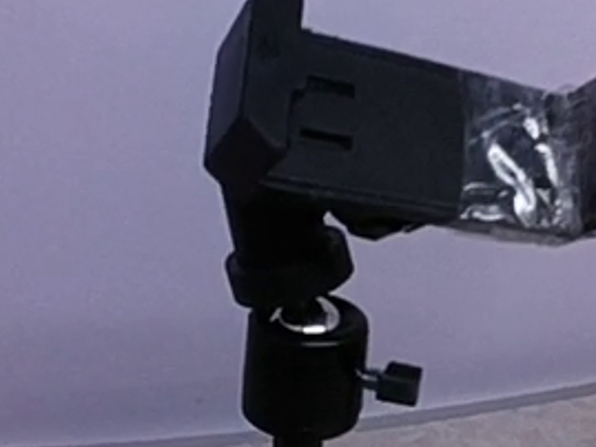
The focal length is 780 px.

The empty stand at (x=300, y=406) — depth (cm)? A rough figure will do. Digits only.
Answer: 17
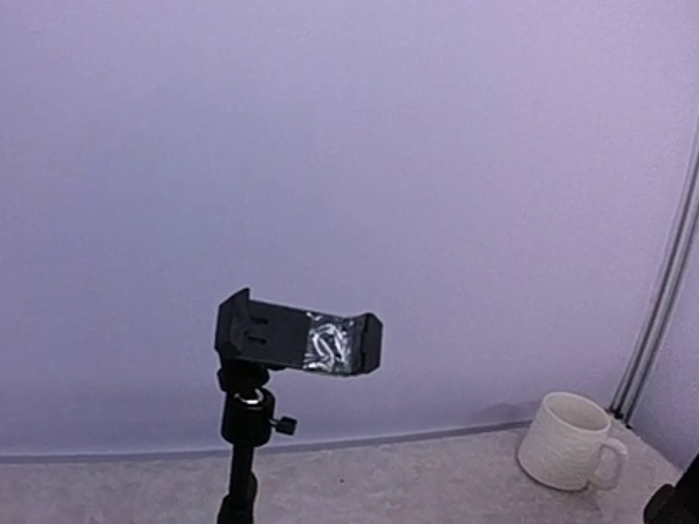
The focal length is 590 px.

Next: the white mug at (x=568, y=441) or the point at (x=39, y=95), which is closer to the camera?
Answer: point at (x=39, y=95)
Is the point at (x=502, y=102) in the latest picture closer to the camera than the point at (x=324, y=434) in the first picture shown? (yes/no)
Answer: No
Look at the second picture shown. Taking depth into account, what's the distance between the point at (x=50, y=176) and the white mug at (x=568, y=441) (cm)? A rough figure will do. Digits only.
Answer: 61
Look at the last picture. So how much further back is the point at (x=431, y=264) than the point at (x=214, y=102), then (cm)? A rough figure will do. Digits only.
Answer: 15
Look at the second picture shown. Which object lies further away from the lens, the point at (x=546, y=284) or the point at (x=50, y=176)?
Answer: point at (x=546, y=284)
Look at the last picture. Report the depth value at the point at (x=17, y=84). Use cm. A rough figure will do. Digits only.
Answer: 44
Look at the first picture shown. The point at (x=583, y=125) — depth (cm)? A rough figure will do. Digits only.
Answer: 13
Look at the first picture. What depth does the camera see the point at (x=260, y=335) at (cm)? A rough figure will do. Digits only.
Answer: 17
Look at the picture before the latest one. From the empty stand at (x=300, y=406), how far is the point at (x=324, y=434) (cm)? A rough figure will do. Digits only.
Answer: 1
